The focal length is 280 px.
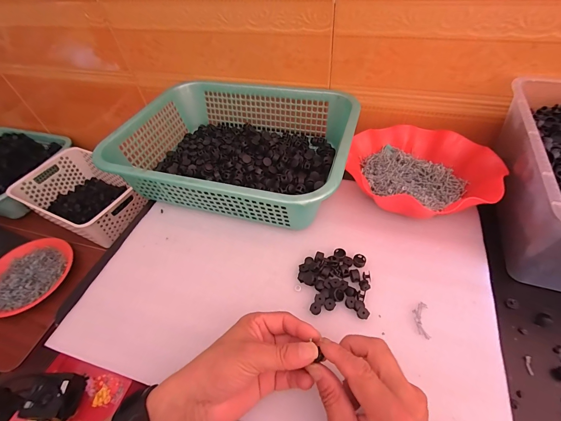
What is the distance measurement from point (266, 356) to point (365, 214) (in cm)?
26.2

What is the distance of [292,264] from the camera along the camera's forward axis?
398mm

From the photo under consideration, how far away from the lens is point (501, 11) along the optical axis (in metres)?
0.392

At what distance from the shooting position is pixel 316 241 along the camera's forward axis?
1.372 feet

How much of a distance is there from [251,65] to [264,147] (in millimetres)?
173

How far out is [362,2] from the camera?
43.1cm

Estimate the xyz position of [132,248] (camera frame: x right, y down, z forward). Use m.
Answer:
(-0.230, 0.060, 0.442)

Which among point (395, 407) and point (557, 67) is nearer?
point (395, 407)

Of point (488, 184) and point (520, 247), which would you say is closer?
point (520, 247)

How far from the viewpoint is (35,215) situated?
0.846 meters

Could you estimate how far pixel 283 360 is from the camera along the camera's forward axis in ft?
0.840

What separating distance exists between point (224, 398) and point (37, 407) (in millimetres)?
536

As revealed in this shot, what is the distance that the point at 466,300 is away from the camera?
0.345 m

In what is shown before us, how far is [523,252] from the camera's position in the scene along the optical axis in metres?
0.346

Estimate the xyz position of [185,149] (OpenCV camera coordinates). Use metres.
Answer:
(-0.193, -0.124, 0.580)

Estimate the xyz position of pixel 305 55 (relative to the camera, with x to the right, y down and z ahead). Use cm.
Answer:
(4.5, -27.9, 51.3)

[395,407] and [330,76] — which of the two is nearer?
[395,407]

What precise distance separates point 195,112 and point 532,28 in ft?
1.929

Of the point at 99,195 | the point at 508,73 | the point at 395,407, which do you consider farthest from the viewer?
the point at 99,195

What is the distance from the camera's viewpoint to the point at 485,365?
0.302 meters

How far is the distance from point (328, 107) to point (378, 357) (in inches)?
17.64

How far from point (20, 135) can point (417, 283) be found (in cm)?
124.7

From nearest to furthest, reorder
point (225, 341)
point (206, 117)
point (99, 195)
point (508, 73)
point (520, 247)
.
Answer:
point (225, 341) < point (520, 247) < point (508, 73) < point (206, 117) < point (99, 195)
